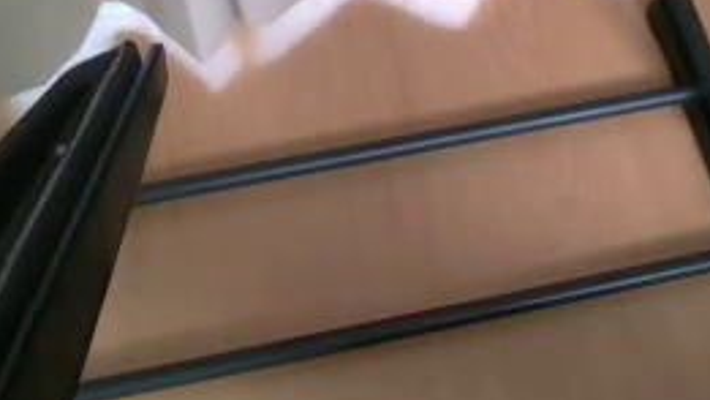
(1) If I drew a straight line from the spot at pixel (x=191, y=183) to the spot at pixel (x=393, y=314), how long would it be, in metres?
Solution: 0.220
(2) If I drew a straight line from the spot at pixel (x=578, y=352) to the spot at pixel (x=537, y=25), how long would it be, in metres?
Solution: 0.337
(3) If I drew a straight line from the spot at pixel (x=703, y=115) to the spot at pixel (x=276, y=385), how long would it be, in metres?
Solution: 0.465
(4) Work out how far the spot at pixel (x=703, y=115) is from the camera's viewpoint. Measure in metres.
Solution: 0.827
(5) Give me the range from the camera to the spot at pixel (x=191, y=183). Measure in metres.
Solution: 0.830
